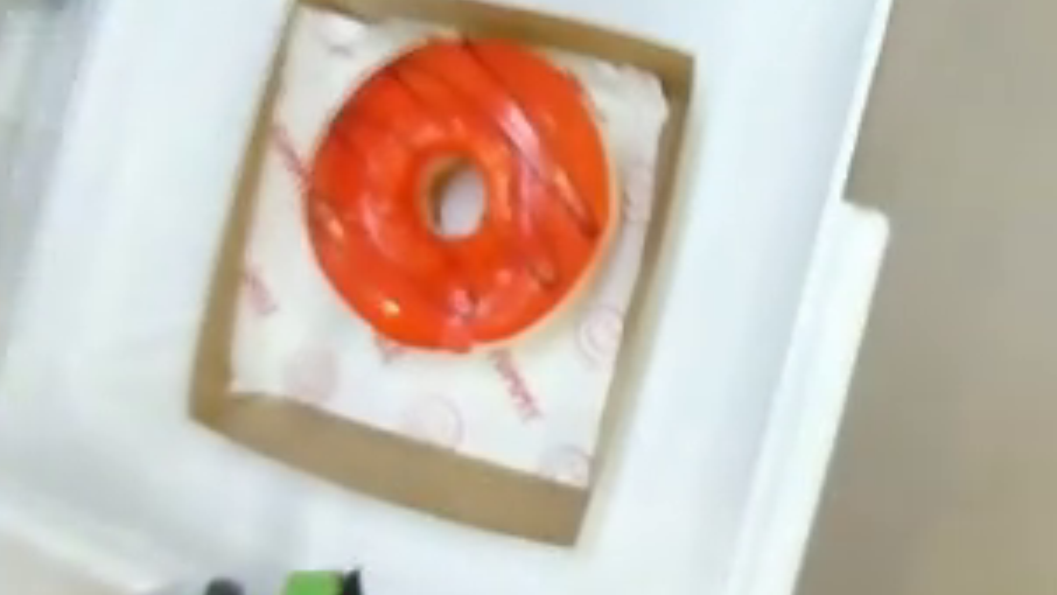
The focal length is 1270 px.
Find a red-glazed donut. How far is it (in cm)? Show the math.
Position in the image: (449, 106)
Opposite edges: (351, 306), (576, 81)
Span in the image = √((576 − 351)² + (306 − 81)²) = 318 px
Real span ≈ 9.2 cm
Depth = focal length × real span / span in the image = 1270 × 9.2 / 318 = 36.7 cm
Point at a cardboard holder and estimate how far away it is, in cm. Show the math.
Position in the image: (449, 484)
Opposite edges: (379, 493), (511, 7)
Span in the image = √((511 − 379)² + (493 − 7)²) = 504 px
Real span ≈ 14.8 cm
Depth = focal length × real span / span in the image = 1270 × 14.8 / 504 = 37.3 cm
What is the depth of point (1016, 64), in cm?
35.9
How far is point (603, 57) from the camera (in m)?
0.366
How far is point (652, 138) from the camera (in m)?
0.368
